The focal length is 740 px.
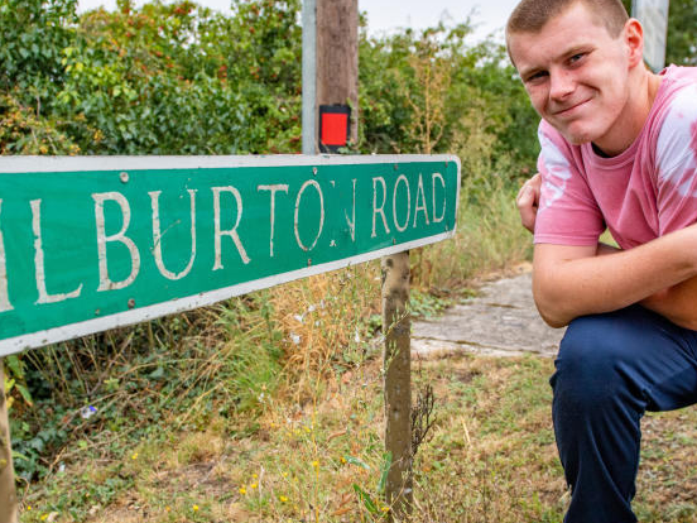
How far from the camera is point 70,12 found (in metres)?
5.19

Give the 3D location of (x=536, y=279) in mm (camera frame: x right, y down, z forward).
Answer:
(504, 50, 1982)

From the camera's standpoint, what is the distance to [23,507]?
3108 mm

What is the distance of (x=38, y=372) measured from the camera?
13.0ft

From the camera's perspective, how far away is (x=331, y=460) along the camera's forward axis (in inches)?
87.4

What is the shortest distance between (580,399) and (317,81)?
3099 mm

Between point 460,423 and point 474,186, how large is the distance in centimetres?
572

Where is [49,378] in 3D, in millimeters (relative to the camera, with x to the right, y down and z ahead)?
(-1635, 643, 4106)

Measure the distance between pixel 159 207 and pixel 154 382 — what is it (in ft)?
10.9

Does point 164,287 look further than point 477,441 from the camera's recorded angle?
No

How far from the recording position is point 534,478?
2.58 metres

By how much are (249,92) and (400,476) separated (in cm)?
607

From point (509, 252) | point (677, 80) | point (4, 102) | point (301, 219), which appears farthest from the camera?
point (509, 252)

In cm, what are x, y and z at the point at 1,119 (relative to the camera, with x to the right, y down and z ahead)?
(-198, -81, 435)

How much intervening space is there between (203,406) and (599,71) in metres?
2.72

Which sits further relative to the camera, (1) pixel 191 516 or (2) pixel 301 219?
(1) pixel 191 516

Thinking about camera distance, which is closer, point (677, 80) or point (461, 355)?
point (677, 80)

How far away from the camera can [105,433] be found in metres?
3.81

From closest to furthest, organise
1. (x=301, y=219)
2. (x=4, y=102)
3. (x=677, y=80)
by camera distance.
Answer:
(x=301, y=219), (x=677, y=80), (x=4, y=102)

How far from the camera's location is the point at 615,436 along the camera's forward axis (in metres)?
1.85

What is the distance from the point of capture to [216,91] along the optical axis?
534 centimetres

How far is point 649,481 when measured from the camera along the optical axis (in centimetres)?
262

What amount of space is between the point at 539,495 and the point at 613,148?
1196 millimetres
